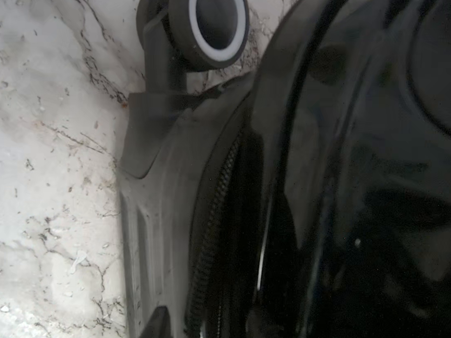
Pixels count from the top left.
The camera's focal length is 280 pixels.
[INFO] gripper centering move for the white-rimmed wheel at [202, 10] (inches): 0.0 to the left and 3.5 up
[INFO] the white-rimmed wheel at [202, 10] depth value (inches): 5.6
